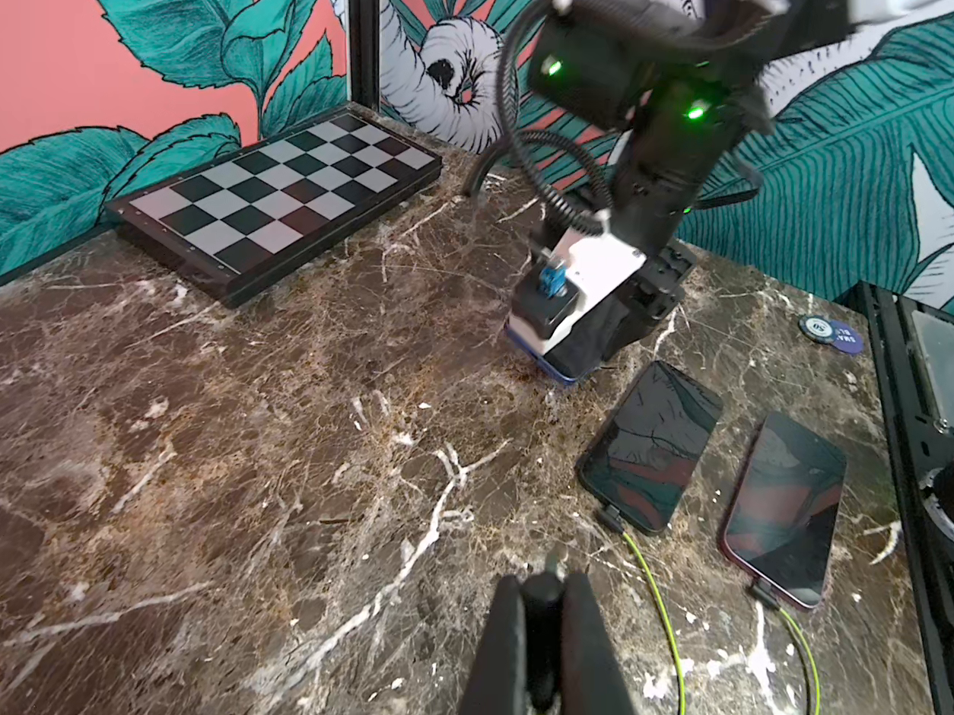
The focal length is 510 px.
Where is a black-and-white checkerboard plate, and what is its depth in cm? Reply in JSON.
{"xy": [245, 217], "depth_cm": 45.4}
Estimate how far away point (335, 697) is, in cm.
26.4
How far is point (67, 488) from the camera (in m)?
0.30
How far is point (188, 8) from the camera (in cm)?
49.0
